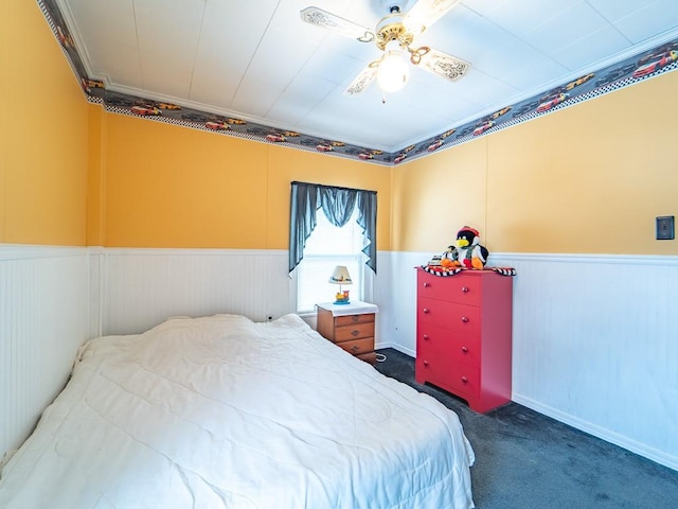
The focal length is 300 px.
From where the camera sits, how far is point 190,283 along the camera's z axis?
109 inches

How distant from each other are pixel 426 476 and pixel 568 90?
2760 mm

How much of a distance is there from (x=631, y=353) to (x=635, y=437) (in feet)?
1.76

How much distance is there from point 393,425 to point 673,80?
2.60 metres

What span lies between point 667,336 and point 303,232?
2917mm

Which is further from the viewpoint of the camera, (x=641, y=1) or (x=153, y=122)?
(x=153, y=122)

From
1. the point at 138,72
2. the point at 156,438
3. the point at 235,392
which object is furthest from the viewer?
the point at 138,72

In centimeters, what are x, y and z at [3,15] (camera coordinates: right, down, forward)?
(-126, -90, 111)

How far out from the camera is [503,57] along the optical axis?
201 centimetres

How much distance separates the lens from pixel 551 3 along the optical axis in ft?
5.14

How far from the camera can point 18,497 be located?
2.89 ft

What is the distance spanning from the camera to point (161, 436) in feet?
3.86

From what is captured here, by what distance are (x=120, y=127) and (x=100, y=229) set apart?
0.89 m

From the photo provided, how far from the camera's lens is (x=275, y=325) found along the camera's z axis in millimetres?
2764

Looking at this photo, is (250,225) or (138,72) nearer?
(138,72)

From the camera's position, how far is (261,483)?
36.8 inches

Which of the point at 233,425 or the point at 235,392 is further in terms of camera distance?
the point at 235,392

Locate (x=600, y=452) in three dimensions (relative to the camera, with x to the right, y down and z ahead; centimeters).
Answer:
(170, 129, 192)

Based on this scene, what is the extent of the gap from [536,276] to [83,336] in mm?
3583

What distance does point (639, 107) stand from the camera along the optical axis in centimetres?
193

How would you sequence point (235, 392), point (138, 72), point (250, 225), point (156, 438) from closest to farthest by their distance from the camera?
point (156, 438) → point (235, 392) → point (138, 72) → point (250, 225)

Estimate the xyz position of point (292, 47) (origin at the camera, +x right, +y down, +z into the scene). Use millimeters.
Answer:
(-301, -1355, 1933)

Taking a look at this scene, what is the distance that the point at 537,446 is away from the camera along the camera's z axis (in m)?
1.98
